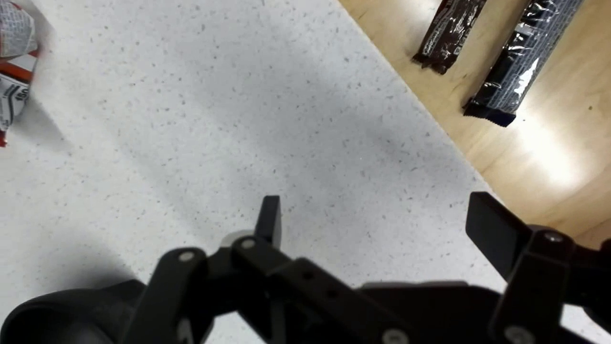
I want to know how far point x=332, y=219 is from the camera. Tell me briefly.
It's about 0.237 metres away.
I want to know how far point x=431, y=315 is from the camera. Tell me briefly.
It's about 0.083 metres away.
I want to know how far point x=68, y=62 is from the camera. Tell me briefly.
It's about 0.257 metres away.
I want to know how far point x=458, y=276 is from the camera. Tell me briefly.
It's about 0.225 metres away.
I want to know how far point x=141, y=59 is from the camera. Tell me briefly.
It's about 0.242 metres away.
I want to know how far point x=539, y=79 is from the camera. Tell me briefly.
It's about 0.319 metres away.
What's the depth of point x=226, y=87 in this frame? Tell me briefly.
Roughly 0.232 metres from the viewpoint.
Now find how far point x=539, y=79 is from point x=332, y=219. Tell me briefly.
Roughly 0.241 metres.
